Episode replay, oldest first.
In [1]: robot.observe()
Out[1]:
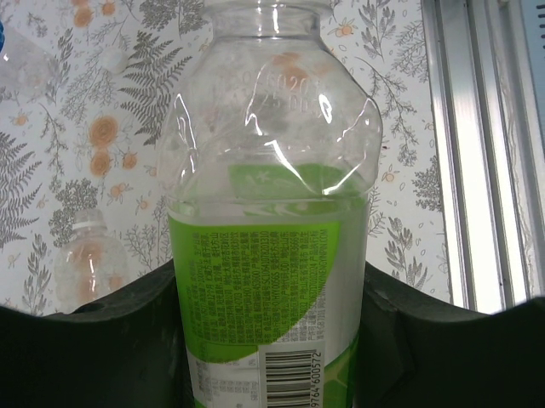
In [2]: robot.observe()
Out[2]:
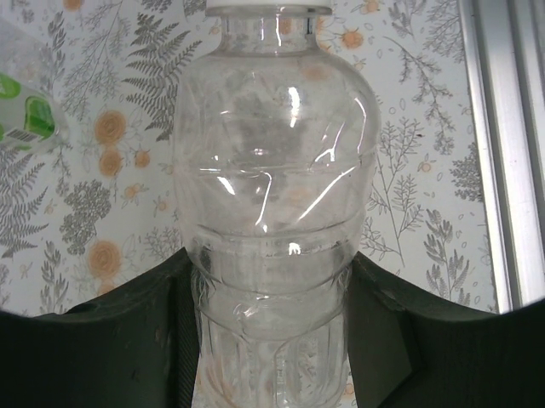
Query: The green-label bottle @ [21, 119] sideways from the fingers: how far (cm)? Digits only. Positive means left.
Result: 24.7
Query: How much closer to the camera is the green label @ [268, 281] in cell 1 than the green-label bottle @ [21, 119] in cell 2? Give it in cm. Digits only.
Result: 24.6
